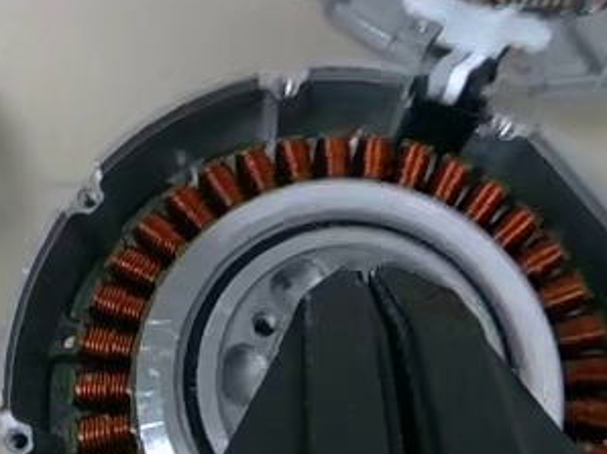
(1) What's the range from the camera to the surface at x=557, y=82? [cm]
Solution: Around 12.6 cm
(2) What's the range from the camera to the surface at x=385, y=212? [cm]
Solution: Around 12.1 cm
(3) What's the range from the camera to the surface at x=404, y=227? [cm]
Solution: Around 12.0 cm
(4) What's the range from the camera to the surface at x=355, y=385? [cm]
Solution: Around 7.2 cm
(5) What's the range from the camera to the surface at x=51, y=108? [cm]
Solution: Around 14.4 cm
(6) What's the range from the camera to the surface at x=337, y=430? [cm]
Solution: Around 6.7 cm
